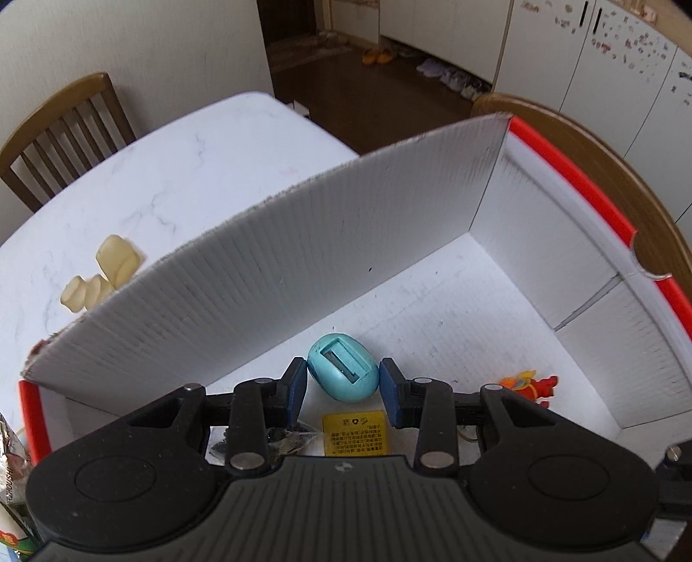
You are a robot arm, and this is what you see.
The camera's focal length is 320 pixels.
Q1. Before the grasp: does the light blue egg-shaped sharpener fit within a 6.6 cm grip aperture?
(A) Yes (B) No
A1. (A)

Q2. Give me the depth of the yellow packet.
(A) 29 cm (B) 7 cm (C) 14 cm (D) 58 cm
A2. (C)

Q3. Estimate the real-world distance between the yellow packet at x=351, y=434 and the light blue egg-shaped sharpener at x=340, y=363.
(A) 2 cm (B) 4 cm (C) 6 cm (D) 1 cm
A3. (B)

